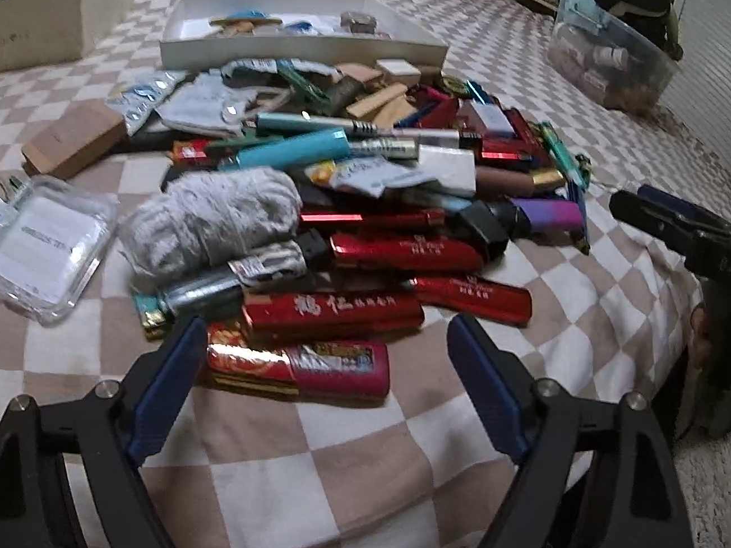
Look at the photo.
To place the red case at column 276, row 317 at the red lighter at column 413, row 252, the robot would have to move it horizontally to the right in the image.
In camera directions, the red lighter at column 413, row 252 must be moved to the white tray at column 183, row 50 by 0.173 m left, 0.174 m up and 0.103 m forward.
The depth of the red case at column 276, row 317 relative to the white tray at column 183, row 50, from the camera's perspective: closer.
